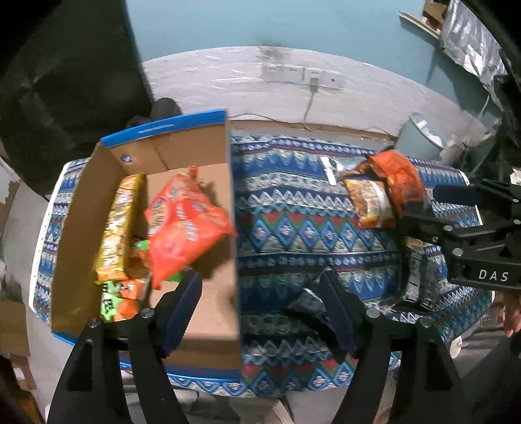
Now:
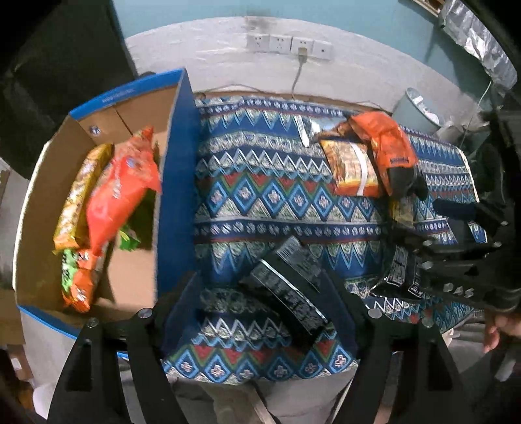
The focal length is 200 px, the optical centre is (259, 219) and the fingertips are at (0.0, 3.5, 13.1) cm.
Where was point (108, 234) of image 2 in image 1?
[173, 271]
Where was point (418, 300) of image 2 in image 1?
[429, 312]
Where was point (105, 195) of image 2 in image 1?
[175, 236]
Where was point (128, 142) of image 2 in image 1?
[179, 181]
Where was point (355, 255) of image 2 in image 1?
[376, 279]
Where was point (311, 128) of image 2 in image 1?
[336, 168]
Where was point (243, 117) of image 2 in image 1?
[277, 157]
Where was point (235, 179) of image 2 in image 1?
[276, 217]
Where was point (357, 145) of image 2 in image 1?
[375, 182]
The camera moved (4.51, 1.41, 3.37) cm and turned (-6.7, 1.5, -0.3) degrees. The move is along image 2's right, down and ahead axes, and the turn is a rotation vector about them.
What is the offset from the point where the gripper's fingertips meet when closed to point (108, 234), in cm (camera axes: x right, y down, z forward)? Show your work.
Same point in image 1: (173, 271)
Lens distortion: too large to triangulate
Depth: about 12.9 cm
Right of the camera: about -12.3 cm
Down from the camera: about 1.2 cm
Offset = (right, down, depth) - fingertips = (-12.3, 1.2, 12.9) - (0.0, 3.5, 13.1) = (-12.3, -2.3, -0.2) cm
Would the fingertips close on that exact spot? no
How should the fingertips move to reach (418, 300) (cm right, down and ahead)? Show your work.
Same point in image 1: (429, 312)
Lens distortion: too large to triangulate
Depth: about 16.2 cm
Right of the camera: about 18.3 cm
Down from the camera: about 9.2 cm
Offset = (right, down, depth) - fingertips = (18.3, 9.2, 16.2) - (0.0, 3.5, 13.1) = (18.3, 5.7, 3.1) cm
Would the fingertips close on that exact spot? no
